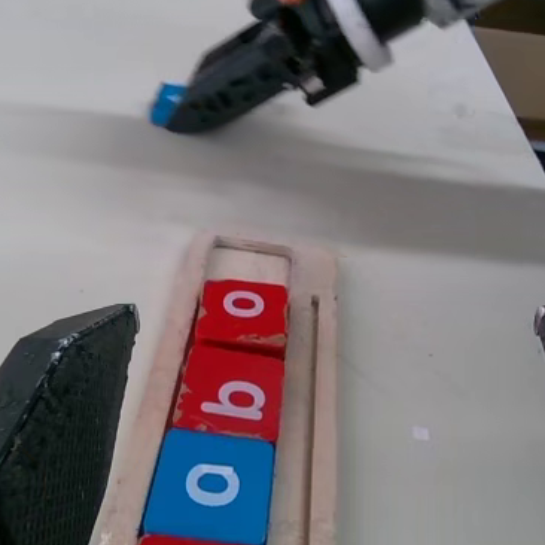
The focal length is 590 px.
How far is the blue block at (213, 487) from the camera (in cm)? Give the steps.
Physical size ≈ 3.3 cm
Opposite edges: (154, 479), (270, 496)
Apparent size = sqrt((270 - 154)^2 + (496 - 479)^2) = 117 px
Distance = focal length * physical size / apparent size = 590 * 3.3 / 117 = 16.6 cm
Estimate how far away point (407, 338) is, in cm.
22.7
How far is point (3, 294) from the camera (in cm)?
20.7
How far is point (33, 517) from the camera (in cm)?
6.5
